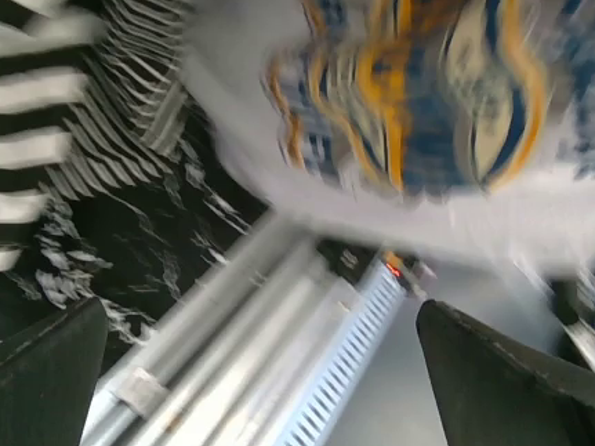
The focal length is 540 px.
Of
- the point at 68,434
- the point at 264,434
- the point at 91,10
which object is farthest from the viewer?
the point at 264,434

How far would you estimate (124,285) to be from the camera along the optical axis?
1.326 feet

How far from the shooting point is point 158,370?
0.396 meters

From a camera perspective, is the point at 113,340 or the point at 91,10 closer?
the point at 91,10

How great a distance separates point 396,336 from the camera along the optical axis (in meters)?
0.593

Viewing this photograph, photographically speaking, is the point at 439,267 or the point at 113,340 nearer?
the point at 113,340

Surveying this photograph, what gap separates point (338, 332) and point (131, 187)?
244mm

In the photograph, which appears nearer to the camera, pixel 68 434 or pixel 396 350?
pixel 68 434

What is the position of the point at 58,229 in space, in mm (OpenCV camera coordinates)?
(-176, 5, 387)

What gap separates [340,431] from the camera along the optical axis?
0.483 metres

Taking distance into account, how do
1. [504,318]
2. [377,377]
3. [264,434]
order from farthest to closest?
[504,318] > [377,377] > [264,434]

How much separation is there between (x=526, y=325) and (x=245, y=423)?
21.18 inches

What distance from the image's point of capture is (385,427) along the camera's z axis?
1.714 feet

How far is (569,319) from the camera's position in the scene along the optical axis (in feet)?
2.858

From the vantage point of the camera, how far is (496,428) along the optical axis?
0.100 metres

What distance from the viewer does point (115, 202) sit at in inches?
16.90

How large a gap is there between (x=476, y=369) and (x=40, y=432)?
8.7 centimetres

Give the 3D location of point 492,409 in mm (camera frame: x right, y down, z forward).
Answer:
(37, 35, 102)

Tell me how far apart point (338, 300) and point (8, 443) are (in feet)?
1.568

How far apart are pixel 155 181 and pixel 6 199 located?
0.138 meters

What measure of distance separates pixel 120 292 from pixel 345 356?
23.5 centimetres

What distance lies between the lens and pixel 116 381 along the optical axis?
0.370 meters

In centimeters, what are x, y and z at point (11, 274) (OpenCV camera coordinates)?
(-19.3, 3.4, 35.2)
